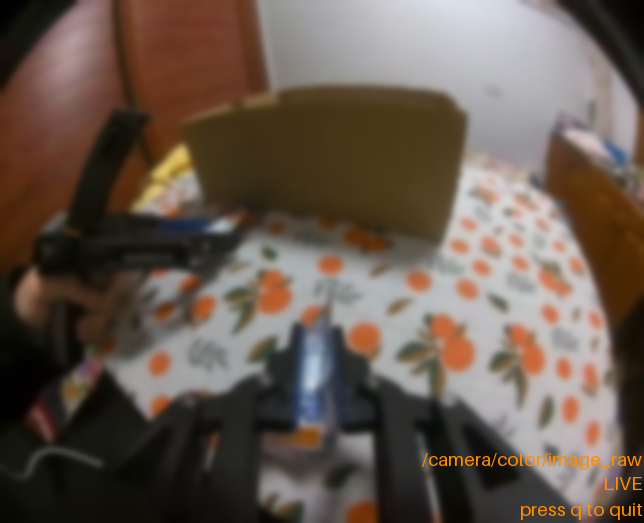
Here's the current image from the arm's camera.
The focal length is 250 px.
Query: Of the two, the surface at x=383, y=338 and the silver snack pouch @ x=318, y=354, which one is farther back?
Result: surface at x=383, y=338
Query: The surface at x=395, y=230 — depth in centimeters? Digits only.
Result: 22.8
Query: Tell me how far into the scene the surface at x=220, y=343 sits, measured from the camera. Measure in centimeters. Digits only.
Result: 16.3
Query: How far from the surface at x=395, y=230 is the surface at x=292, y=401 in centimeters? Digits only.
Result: 19.6
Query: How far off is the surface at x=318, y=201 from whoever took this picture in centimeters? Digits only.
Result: 24.2
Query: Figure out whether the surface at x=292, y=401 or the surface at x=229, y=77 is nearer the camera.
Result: surface at x=292, y=401
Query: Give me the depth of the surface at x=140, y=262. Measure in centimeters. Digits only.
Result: 12.9
